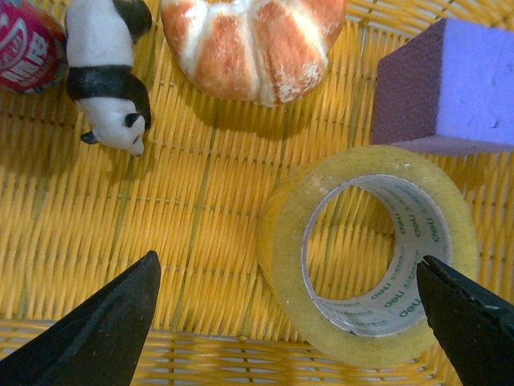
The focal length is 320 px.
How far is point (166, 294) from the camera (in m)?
0.190
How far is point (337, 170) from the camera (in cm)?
15.6
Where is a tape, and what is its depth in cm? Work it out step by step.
Position in the image: (377, 329)
Edges: (321, 160), (426, 349)
Size in pixels = sqrt((426 - 321)**2 + (349 - 160)**2) = 216 px
Real size ~ 11.1 cm
Distance = focal length * real size / size in pixels = 320 * 11.1 / 216 = 16.4 cm
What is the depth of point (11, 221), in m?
0.179
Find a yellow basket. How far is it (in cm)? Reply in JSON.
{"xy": [86, 209], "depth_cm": 18.7}
